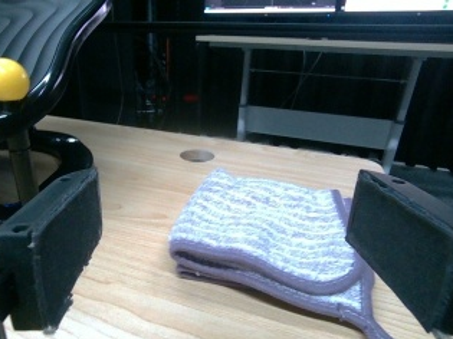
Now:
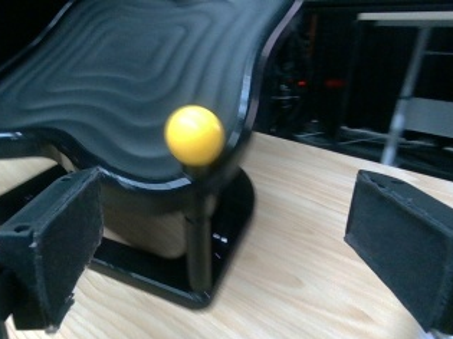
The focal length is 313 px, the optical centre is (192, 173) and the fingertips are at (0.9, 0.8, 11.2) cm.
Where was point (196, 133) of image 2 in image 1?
[3, 75]
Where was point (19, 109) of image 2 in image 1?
out of view
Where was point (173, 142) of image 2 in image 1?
out of view
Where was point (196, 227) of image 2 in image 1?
[21, 157]
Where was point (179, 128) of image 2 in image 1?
out of view
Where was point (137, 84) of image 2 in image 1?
out of view
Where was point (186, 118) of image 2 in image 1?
out of view
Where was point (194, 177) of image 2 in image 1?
[10, 112]
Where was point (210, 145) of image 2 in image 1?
[17, 85]
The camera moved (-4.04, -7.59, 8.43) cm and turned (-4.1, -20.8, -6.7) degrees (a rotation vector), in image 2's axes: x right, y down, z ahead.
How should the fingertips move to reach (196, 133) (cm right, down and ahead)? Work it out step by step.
Match in image 1: (3, 75)
Lens distortion: small
Corrected for the turn = (3, 75) rotated by (4.1, 20.8, 6.7) degrees = (144, 51)
Parallax in y = 51 - 133 = -82 px
Pixels from centre = 51 - 173 = -122 px
Depth = (focal length * move down - pixels from centre * move ahead) / parallax = (313 * (-7.59) - (-122) * 8.43) / (-82) = (-2375.67 - (-1028.46)) / (-82) = -1347.21 / (-82) = 16.4 cm
Right of the camera = (x - centre x) * depth / focal length = (196 - 192) * 16.4 / 313 = 0.2 cm
Down from the camera = (y - centre y) * depth / focal length = (133 - 173) * 16.4 / 313 = -2.1 cm
Offset = (right, down, depth) - fingertips = (0.2, -2.1, 16.4) - (0.9, 0.8, 11.2) = (-0.7, -2.9, 5.2) cm
If I closed now, would that point be between the fingertips? no
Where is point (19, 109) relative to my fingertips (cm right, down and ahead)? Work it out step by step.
Match in image 1: out of view, so can't triangulate
Depth: about 28.5 cm
Right of the camera: about -15.9 cm
Down from the camera: about -5.8 cm
Offset = (right, down, depth) - fingertips = (-15.9, -5.8, 28.5) - (0.9, 0.8, 11.2) = (-16.8, -6.6, 17.3) cm
If I closed now, would that point be between the fingertips? no
